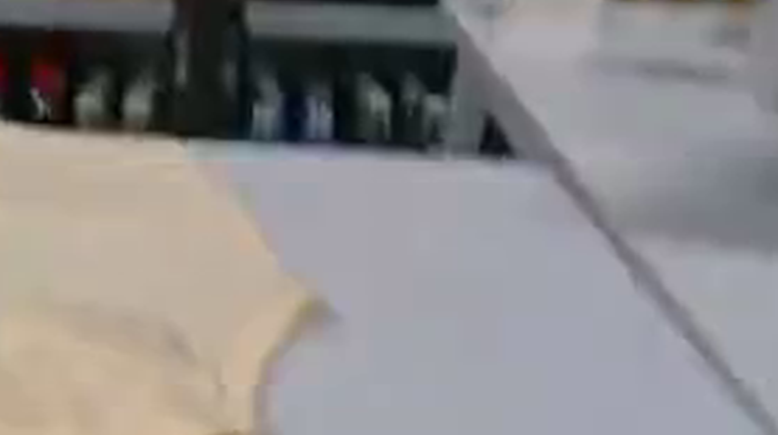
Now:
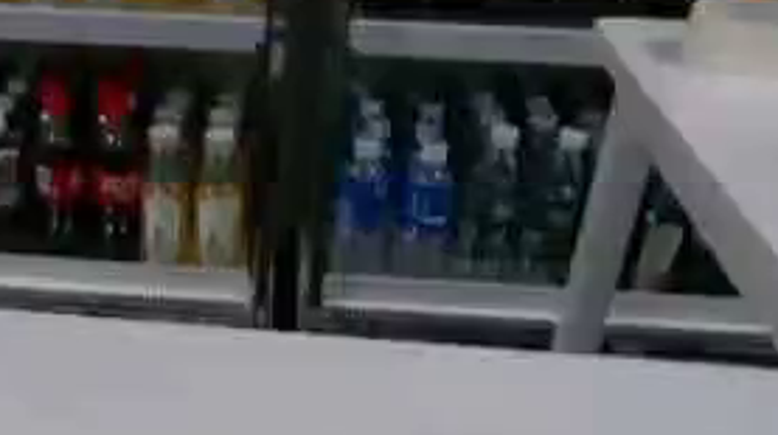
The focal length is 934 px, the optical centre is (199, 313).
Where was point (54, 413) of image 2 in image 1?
[11, 178]
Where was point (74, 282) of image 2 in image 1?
hidden
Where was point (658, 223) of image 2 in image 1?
hidden
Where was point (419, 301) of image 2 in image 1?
hidden
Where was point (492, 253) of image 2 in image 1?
hidden
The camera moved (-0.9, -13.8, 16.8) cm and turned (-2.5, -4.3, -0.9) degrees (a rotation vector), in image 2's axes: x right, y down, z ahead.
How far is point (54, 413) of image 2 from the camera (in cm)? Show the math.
In image 1: (11, 178)
Lens distortion: small
With the camera's turn undone = (11, 178) rotated by (2.5, 4.3, 0.9) degrees = (84, 136)
Disparity in y = 136 − 413 = -277 px
Pixels from centre = 136 − 313 = -177 px
Depth = (focal length × move down − pixels from centre × move ahead) ÷ disparity = (934 × (-13.8) − (-177) × 16.8) ÷ (-277) = (-12889.2 − (-2973.6)) ÷ (-277) = -9915.6 ÷ (-277) = 35.8 cm
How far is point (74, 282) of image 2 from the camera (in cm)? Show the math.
In image 1: hidden, so can't triangulate
Estimated depth ≈ 119.9 cm
